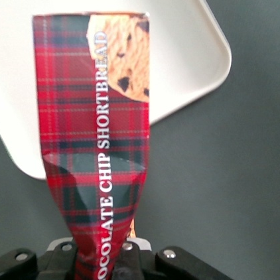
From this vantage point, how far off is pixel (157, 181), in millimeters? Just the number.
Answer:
286
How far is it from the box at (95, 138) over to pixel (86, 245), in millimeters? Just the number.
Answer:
36
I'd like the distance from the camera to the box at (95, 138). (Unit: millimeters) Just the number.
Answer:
82
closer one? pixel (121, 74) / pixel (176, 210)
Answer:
pixel (121, 74)
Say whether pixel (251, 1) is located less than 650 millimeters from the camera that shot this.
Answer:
yes
